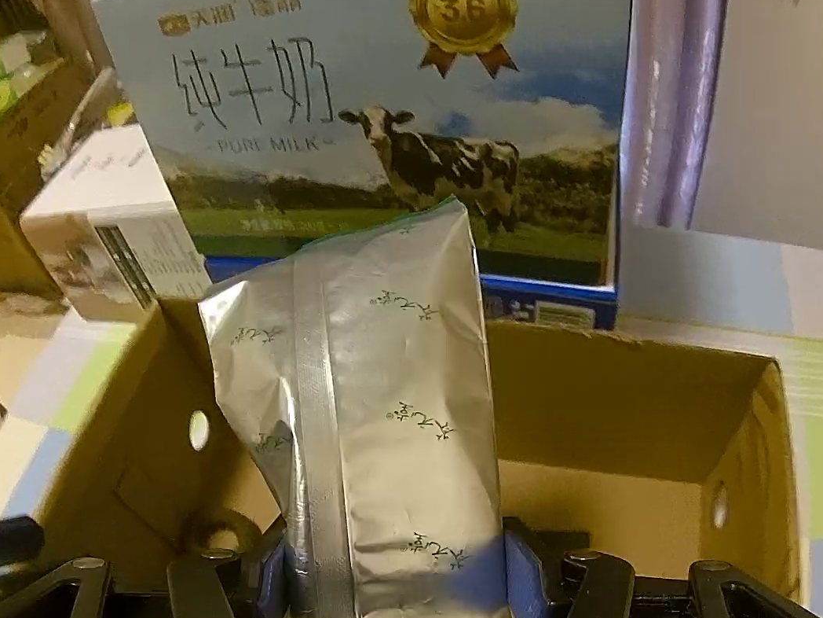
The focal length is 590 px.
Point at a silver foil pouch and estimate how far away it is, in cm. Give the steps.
Location: (350, 352)
Endpoints: (268, 484), (495, 450)
Apparent size = √((495 − 268)² + (484 − 450)²) = 230 px
True size ≈ 5.0 cm
Depth = focal length × true size ÷ apparent size = 590 × 5.0 ÷ 230 = 12.8 cm
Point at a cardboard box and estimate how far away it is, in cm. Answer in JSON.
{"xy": [106, 228], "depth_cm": 40.0}
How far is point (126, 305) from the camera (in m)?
0.479
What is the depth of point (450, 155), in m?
0.281
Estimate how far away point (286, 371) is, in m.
0.127
